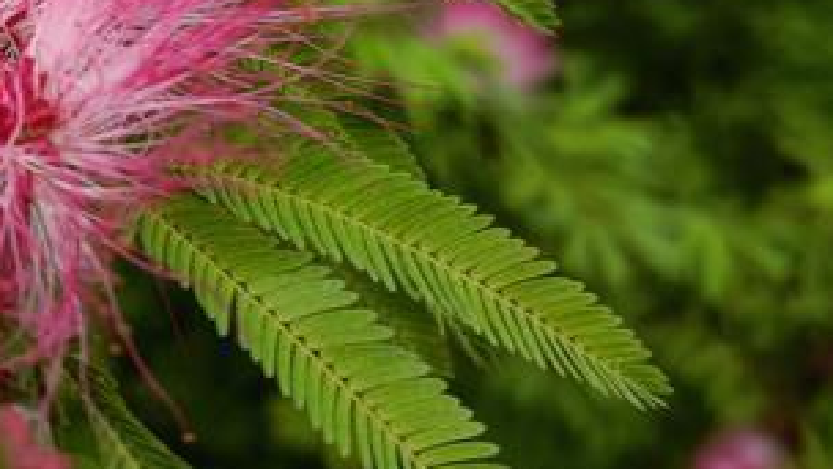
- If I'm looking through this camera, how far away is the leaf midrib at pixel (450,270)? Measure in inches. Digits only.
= 6.6
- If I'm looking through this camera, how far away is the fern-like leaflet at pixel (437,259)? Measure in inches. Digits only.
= 6.6
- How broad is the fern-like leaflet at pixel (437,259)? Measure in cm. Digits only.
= 0.8
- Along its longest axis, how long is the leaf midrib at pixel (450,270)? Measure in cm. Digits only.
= 3.8
